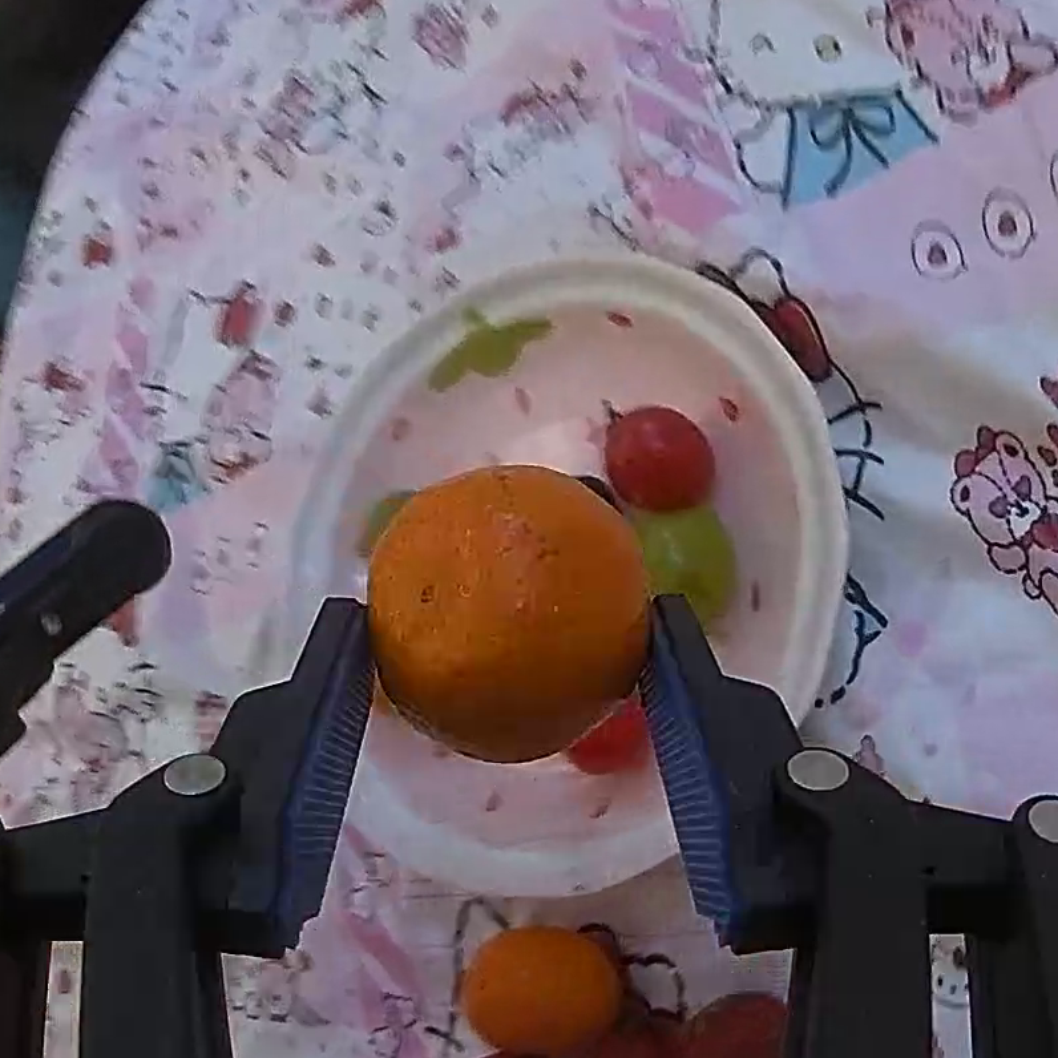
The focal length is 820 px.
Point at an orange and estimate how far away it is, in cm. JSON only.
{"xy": [505, 580], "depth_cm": 11.2}
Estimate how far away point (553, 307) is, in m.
0.272
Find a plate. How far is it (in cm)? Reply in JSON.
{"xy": [512, 375], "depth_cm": 28.6}
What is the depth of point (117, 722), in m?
0.353
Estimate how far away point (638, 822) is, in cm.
19.3
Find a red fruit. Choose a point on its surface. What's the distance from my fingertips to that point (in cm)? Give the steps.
Where the fingertips would meet: pixel (513, 637), depth ≈ 12.9 cm
Red fruit: pixel (659, 459), depth ≈ 22.2 cm
Ahead = object depth − fingertip depth = 22.2 − 12.9 = 9.3 cm
Right of the fingertips ≈ 4.1 cm
Down from the fingertips ≈ -2.3 cm
Straight-line distance = √(ahead² + right² + down²) = √(9.3² + 4.1² + (-2.3)²) = 10.4 cm
